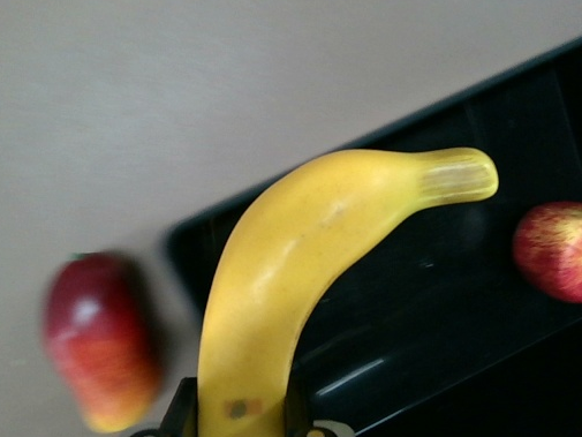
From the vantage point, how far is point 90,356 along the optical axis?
10.18 inches

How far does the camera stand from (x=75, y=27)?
0.931ft

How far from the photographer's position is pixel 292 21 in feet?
1.015

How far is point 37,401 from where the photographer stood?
0.310 metres

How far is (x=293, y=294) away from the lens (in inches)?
5.50

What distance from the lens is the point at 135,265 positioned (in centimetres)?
31.1

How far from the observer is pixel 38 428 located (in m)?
0.313

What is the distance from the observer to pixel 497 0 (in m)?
0.335

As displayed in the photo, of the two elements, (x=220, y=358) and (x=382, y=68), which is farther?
(x=382, y=68)

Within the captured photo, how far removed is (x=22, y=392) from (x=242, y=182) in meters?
0.220

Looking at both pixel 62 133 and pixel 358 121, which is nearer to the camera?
pixel 62 133

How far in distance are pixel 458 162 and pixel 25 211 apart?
0.901 ft

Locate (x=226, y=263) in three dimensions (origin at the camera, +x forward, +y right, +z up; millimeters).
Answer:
(143, -21, -15)

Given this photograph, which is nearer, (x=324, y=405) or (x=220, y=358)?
(x=220, y=358)

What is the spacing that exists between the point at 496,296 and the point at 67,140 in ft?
1.139

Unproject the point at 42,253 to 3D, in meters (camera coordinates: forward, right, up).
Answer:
(0.298, -0.172, -0.024)

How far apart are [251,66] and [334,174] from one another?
0.628 feet
